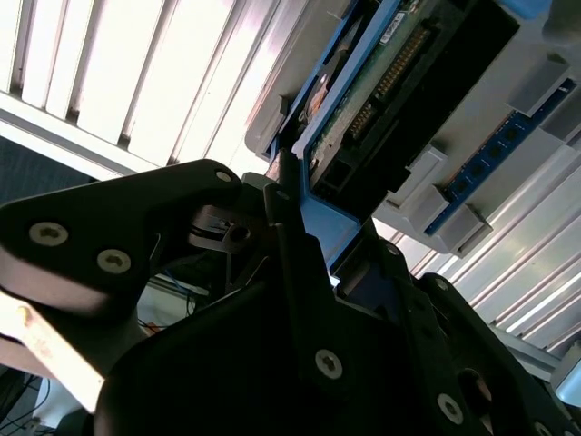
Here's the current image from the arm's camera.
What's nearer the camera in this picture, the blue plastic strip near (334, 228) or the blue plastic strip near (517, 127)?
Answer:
The blue plastic strip near (334, 228).
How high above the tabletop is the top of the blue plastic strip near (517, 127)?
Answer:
Roughly 3.0 centimeters.
